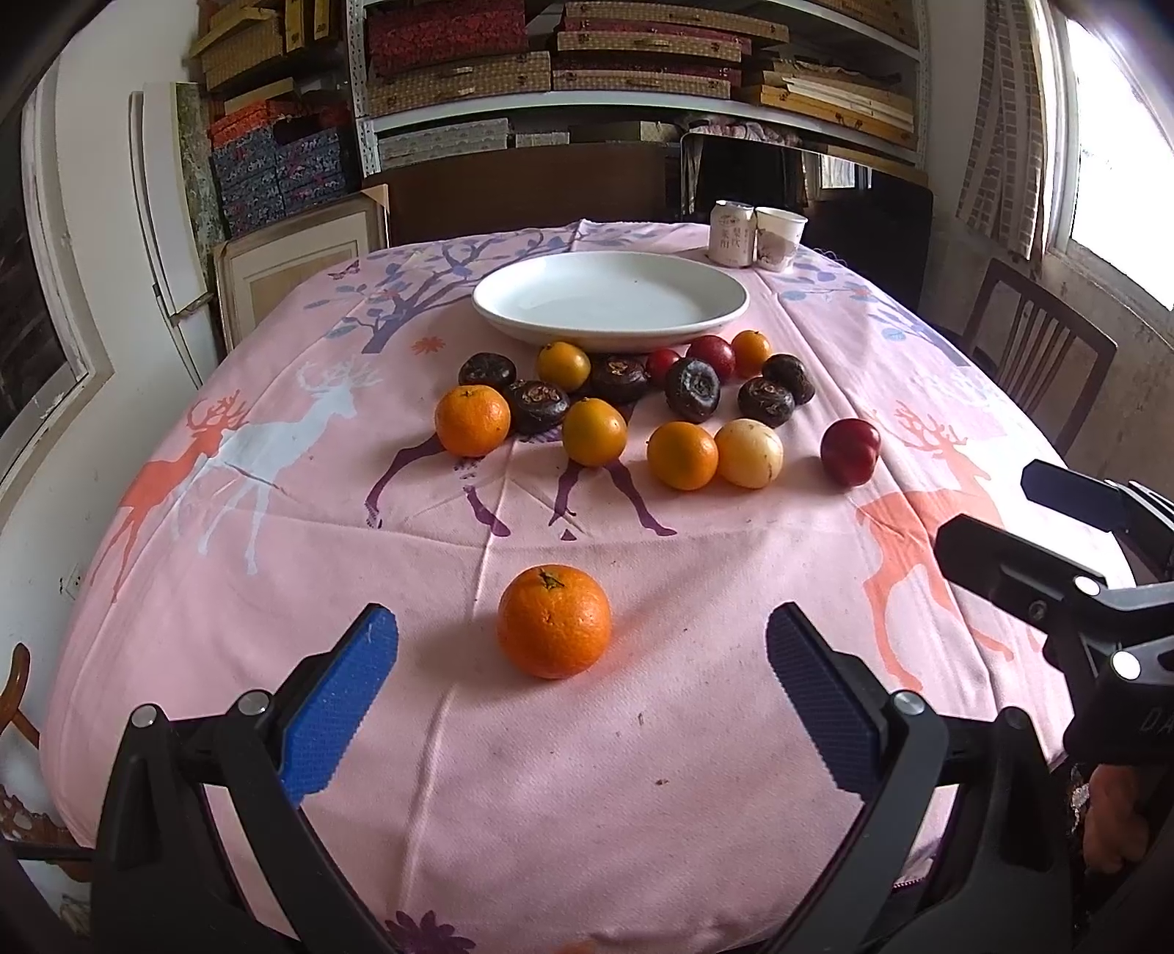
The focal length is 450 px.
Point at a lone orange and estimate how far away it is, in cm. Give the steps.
Pixel: (552, 621)
Endpoints: (496, 622), (613, 622)
Span in pixels = 613 − 496 = 117 px
Physical span ≈ 4.4 cm
Depth = focal length × physical span / span in pixels = 450 × 4.4 / 117 = 16.9 cm
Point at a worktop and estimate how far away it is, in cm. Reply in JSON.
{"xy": [514, 794], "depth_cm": 13.2}
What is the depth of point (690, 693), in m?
0.16
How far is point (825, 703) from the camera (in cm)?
7.5
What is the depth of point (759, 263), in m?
0.55
